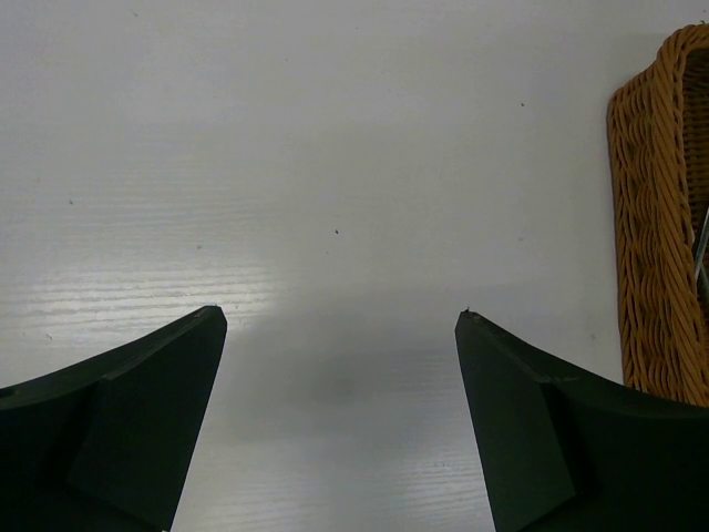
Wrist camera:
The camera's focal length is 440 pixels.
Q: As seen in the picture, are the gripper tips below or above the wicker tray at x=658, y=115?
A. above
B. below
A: B
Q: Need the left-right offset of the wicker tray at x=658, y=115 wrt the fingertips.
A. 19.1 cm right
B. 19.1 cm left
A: A
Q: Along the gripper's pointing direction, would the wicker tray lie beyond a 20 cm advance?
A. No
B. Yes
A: A
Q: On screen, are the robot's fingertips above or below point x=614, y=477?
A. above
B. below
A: A
